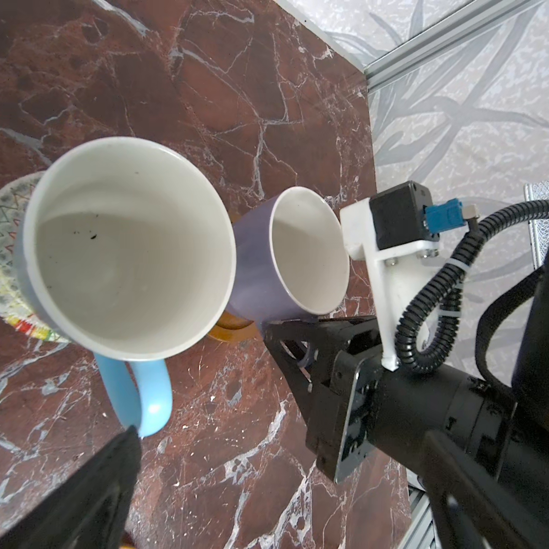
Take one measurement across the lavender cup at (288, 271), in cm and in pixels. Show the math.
True size ≈ 8.9 cm
Edges: (285, 319), (296, 186)
Size in the image = √((296 - 285)² + (319 - 186)²) = 133 px
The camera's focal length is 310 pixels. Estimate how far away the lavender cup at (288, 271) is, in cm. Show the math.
Distance = focal length · true size / size in the image = 310 · 8.9 / 133 = 20.7 cm
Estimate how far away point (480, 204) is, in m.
0.49
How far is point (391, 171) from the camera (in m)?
0.58
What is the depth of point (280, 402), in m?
0.32
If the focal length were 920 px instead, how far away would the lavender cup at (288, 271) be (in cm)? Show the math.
Distance = focal length · true size / size in the image = 920 · 8.9 / 133 = 61.6 cm
